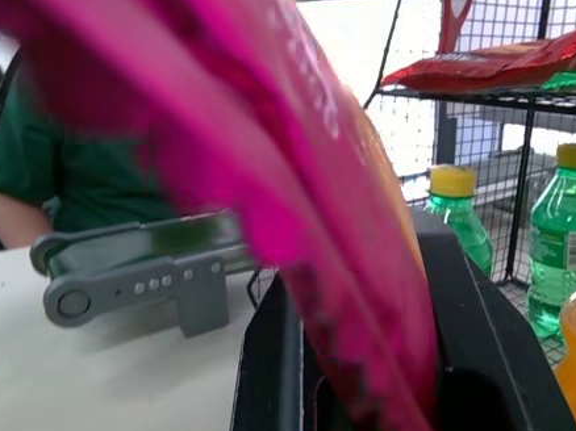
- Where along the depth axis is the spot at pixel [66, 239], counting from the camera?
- 45.7 centimeters
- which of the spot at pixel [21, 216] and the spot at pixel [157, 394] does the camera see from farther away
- the spot at pixel [21, 216]
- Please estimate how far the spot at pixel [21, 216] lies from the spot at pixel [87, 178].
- 12.2 centimeters
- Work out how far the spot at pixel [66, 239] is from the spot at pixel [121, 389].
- 14.8 centimeters
